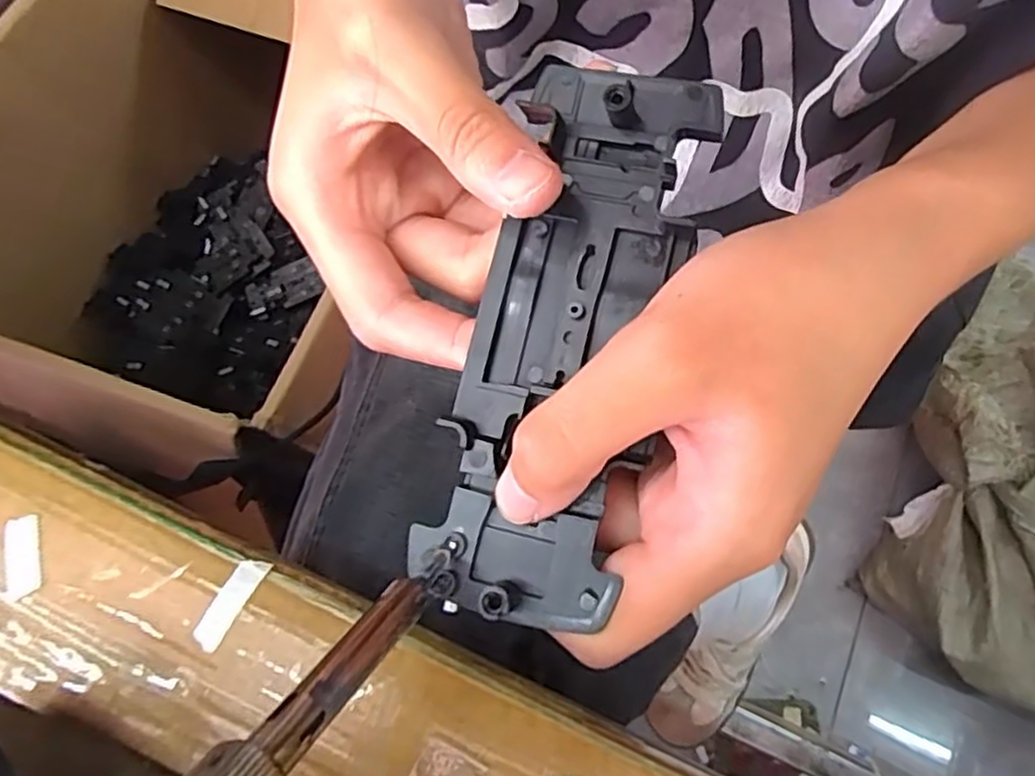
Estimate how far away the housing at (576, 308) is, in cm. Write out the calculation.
Endpoints: (624, 74), (501, 620)
Actual size ≈ 12.8 cm
Size in the image = sqrt((624 - 501)^2 + (620 - 74)^2) = 560 px
Focal length ≈ 710 px
Depth = focal length * actual size / size in the image = 710 * 12.8 / 560 = 16.2 cm
